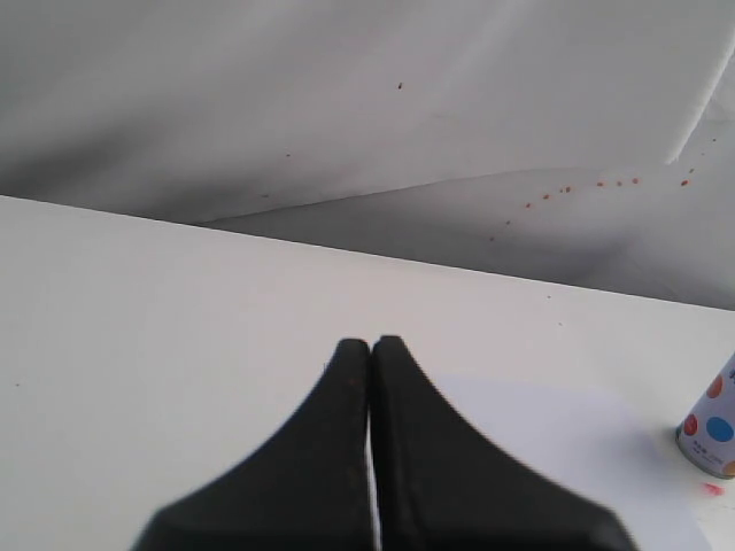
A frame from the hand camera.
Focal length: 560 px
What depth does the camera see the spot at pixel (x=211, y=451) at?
0.424 metres
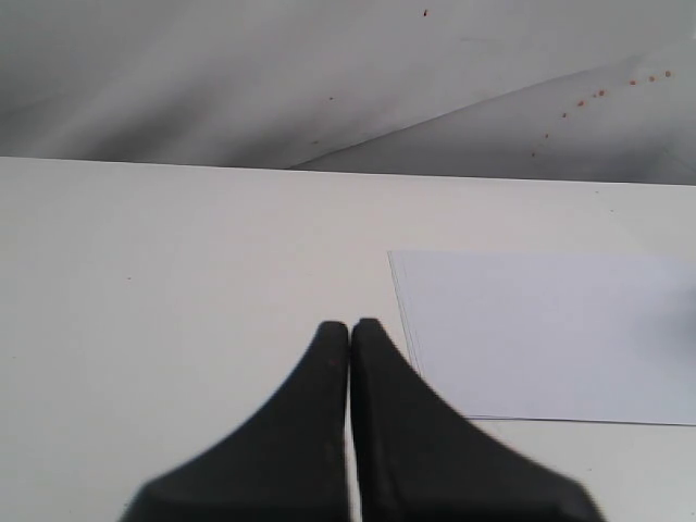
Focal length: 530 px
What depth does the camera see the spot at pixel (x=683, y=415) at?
0.380 metres
